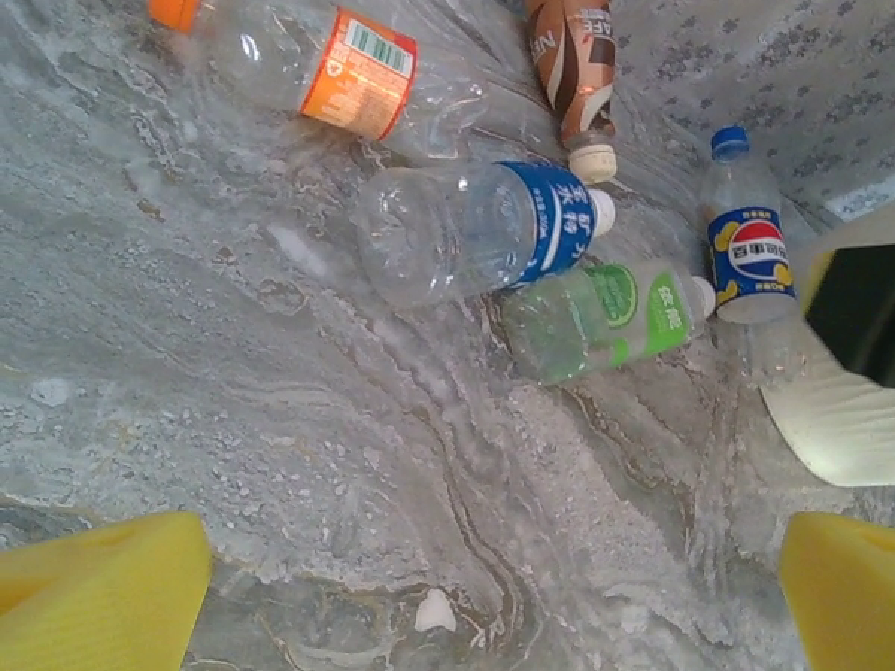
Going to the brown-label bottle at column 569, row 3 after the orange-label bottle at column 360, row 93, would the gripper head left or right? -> Right
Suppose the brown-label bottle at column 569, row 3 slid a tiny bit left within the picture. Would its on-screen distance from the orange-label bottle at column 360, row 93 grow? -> No
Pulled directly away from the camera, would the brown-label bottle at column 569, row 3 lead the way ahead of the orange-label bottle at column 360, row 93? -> Yes
